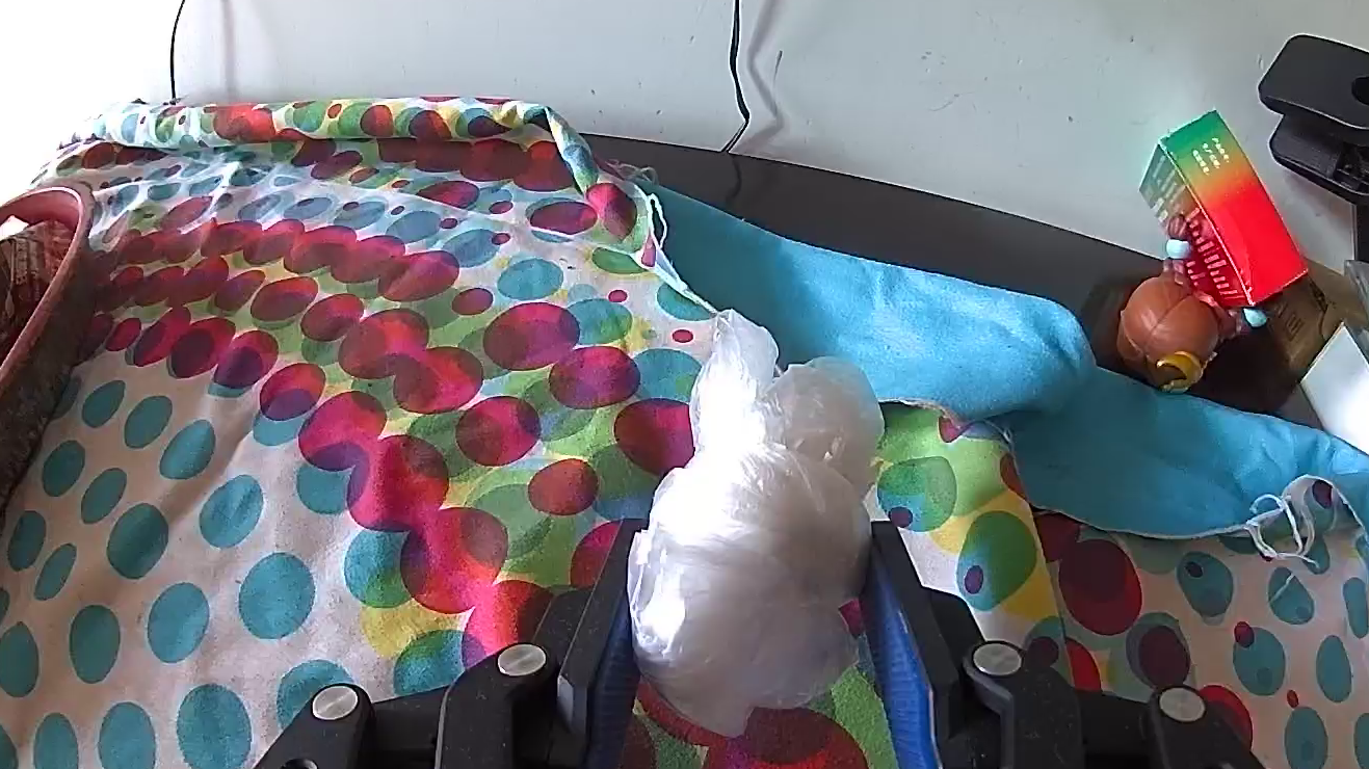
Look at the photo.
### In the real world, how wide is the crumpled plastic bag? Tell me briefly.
36 millimetres wide.

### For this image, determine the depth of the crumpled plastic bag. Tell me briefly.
About 94 millimetres.

